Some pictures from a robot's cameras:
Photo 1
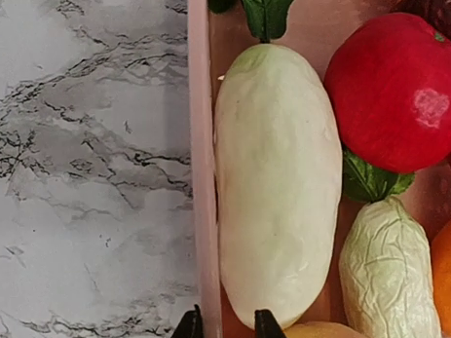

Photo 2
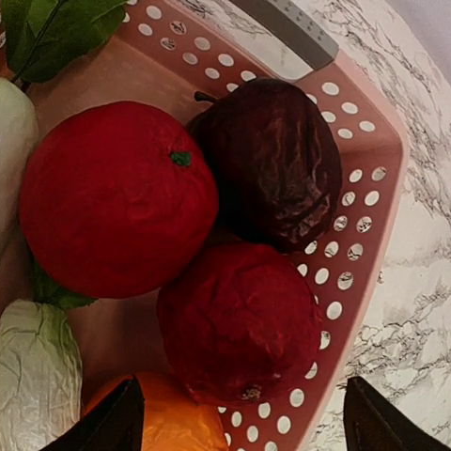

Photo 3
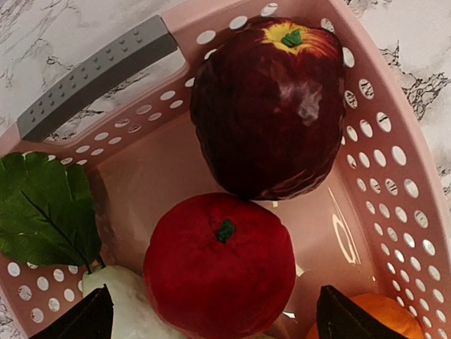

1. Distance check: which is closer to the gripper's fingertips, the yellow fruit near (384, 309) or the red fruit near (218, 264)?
red fruit
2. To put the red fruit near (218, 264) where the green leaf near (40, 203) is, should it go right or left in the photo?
left
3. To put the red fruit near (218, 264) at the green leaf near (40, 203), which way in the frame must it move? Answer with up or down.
up
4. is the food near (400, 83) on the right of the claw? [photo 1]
Yes.
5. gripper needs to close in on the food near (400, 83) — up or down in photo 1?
up
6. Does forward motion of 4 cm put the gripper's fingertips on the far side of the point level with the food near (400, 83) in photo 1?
No.
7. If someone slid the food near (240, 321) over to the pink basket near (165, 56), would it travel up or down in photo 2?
up
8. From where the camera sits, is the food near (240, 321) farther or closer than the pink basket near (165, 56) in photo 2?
closer
